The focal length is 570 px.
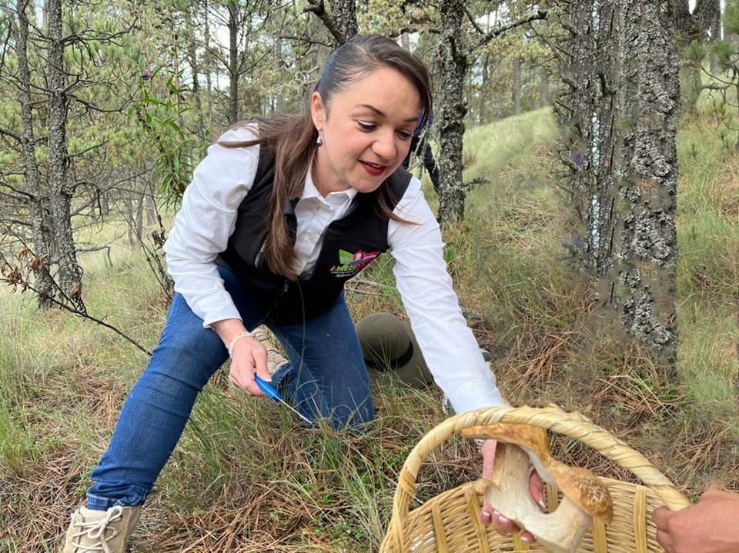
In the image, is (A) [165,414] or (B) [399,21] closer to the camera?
(A) [165,414]

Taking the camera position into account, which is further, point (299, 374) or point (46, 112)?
point (46, 112)

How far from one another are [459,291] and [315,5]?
164 cm

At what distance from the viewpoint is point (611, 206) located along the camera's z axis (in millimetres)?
2238

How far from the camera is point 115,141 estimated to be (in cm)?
541

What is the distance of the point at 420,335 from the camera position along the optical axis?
1688mm

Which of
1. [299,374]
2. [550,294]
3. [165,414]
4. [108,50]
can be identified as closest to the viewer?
[165,414]

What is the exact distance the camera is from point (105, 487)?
153 centimetres

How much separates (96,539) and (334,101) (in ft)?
4.37

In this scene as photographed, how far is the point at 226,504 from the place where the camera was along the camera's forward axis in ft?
5.82

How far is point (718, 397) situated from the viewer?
191cm

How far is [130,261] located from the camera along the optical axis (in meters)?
7.28

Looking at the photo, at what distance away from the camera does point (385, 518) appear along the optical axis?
165cm

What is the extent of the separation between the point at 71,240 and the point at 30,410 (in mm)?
3150

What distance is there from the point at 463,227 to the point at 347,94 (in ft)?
7.68

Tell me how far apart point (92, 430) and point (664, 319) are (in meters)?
2.25

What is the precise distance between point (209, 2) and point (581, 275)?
3.99 metres

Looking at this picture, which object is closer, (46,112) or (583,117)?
(583,117)

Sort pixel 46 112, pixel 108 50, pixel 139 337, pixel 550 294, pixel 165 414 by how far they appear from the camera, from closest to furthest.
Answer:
1. pixel 165 414
2. pixel 550 294
3. pixel 139 337
4. pixel 108 50
5. pixel 46 112

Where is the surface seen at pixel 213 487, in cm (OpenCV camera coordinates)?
(-51, 68, 184)

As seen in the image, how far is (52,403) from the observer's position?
2.68 meters

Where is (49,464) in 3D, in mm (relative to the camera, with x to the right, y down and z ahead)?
(-1213, 715, 2148)

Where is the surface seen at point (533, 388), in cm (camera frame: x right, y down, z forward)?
(64, 44, 223)
